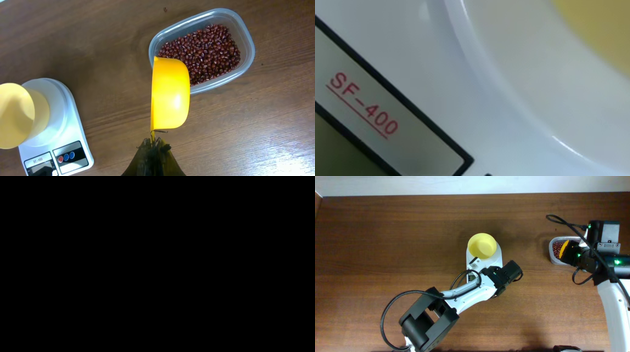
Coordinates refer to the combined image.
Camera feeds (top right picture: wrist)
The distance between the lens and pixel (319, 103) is 10.3 cm.
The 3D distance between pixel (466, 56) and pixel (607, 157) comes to 4.9 cm.
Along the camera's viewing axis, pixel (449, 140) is 11.3 cm out.
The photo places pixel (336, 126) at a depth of 10.4 cm.
